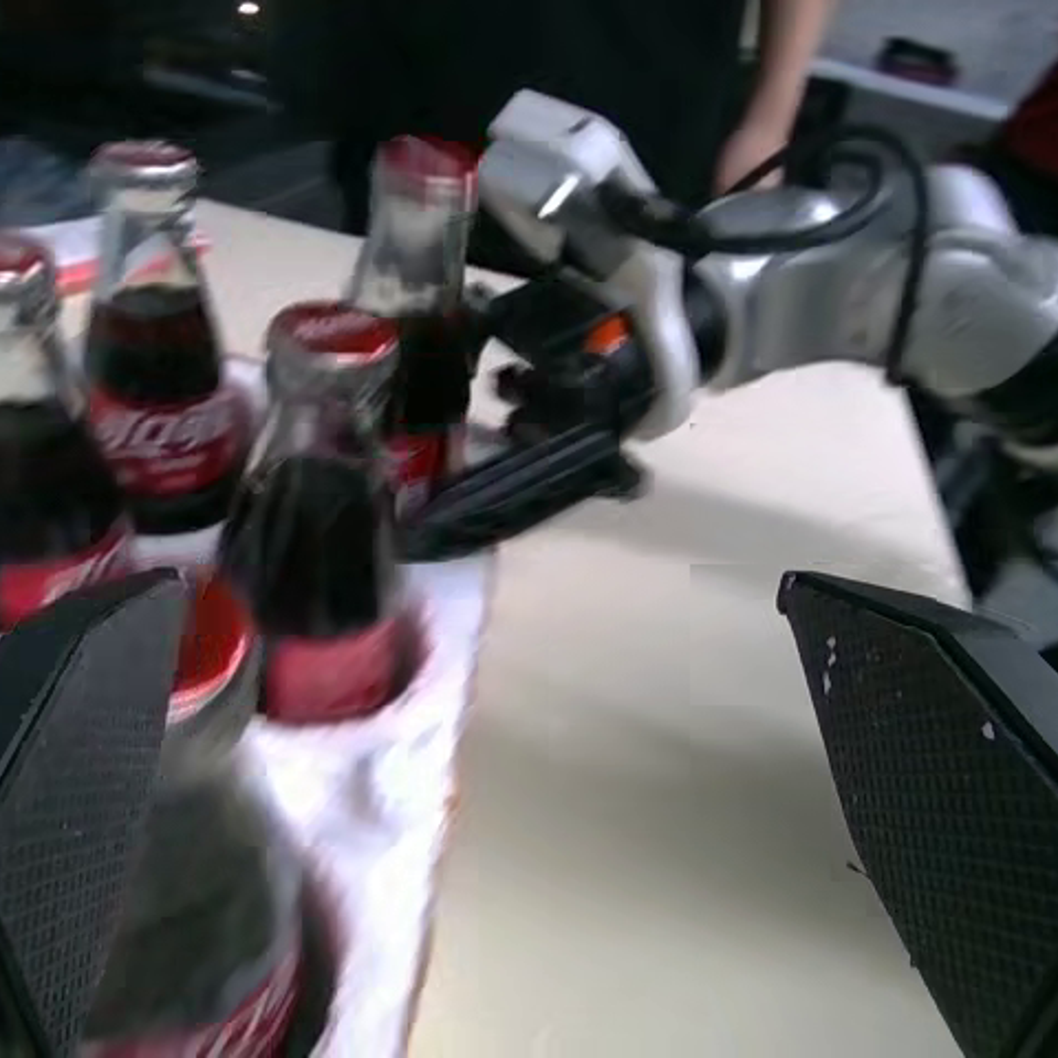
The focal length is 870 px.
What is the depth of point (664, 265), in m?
0.285
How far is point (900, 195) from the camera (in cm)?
29.6
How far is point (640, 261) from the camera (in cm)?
28.3
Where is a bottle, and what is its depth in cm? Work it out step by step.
Pixel: (170, 428)
Opposite edges: (111, 144), (195, 529)
Apparent span = sqrt((195 - 111)^2 + (529 - 144)^2) = 394 px
True span: about 12.6 cm
Depth = focal length * true span / apparent span = 870 * 12.6 / 394 = 27.8 cm
